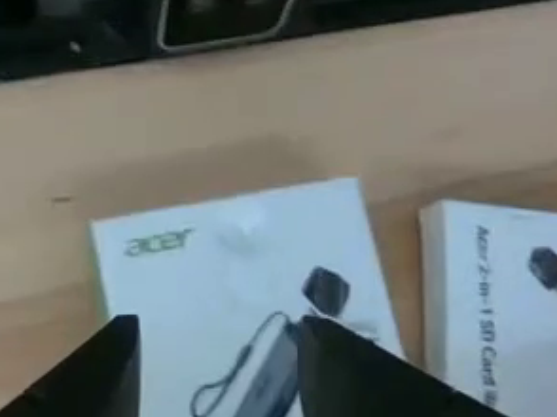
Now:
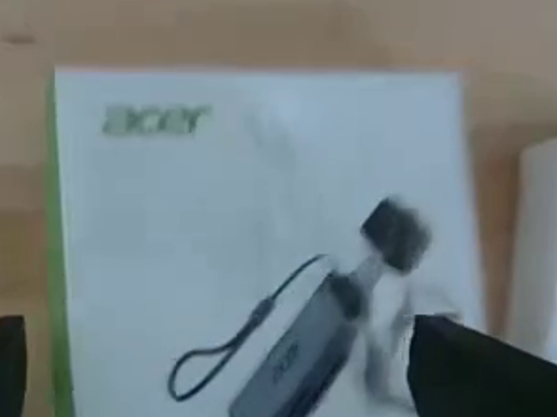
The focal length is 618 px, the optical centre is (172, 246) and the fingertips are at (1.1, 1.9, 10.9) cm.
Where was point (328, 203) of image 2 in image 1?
[279, 277]
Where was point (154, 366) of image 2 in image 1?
[180, 399]
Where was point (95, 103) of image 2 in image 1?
[118, 238]
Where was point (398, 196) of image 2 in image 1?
[323, 265]
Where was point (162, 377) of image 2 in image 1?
[186, 406]
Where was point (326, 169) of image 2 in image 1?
[273, 255]
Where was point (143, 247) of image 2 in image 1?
[162, 324]
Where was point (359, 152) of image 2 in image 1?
[294, 240]
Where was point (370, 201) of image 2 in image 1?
[305, 272]
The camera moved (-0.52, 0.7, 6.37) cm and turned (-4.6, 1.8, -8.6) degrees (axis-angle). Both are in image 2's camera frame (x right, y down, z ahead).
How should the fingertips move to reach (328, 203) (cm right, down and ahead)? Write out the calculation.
Match in image 1: (279, 277)
Lens distortion: small
Corrected for the turn = (279, 277) rotated by (4.6, -1.8, 8.6) degrees = (257, 242)
Shift in x = 257 - 328 = -71 px
Pixels from centre = 257 - 172 = 85 px
Depth = (focal length · move right - pixels from centre · move ahead) / shift = (618 · (-0.52) - 85 · 6.37) / (-71) = (-321.36 - 541.45) / (-71) = -862.81 / (-71) = 12.2 cm
Right of the camera = (x - centre x) · depth / focal length = (328 - 172) · 12.2 / 618 = 3.1 cm
Down from the camera = (y - centre y) · depth / focal length = (203 - 246) · 12.2 / 618 = -0.8 cm
Offset = (right, down, depth) - fingertips = (3.1, -0.8, 12.2) - (1.1, 1.9, 10.9) = (2.0, -2.7, 1.3) cm
Between the fingers? no
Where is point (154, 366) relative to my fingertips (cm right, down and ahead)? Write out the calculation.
Match in image 1: (180, 399)
Lens distortion: small
Corrected for the turn = (180, 399) rotated by (4.6, -1.8, 8.6) degrees = (142, 346)
Shift in y = 346 - 366 = -20 px
Pixels from centre = 346 - 246 = 100 px
Depth = (focal length · move down - pixels from centre · move ahead) / shift = (618 · 0.7 - 100 · 6.37) / (-20) = (432.6 - 637) / (-20) = -204.4 / (-20) = 10.2 cm
Right of the camera = (x - centre x) · depth / focal length = (154 - 172) · 10.2 / 618 = -0.3 cm
Down from the camera = (y - centre y) · depth / focal length = (366 - 246) · 10.2 / 618 = 2.0 cm
Offset = (right, down, depth) - fingertips = (-0.3, 2.0, 10.2) - (1.1, 1.9, 10.9) = (-1.4, 0.1, -0.7) cm
Between the fingers? yes
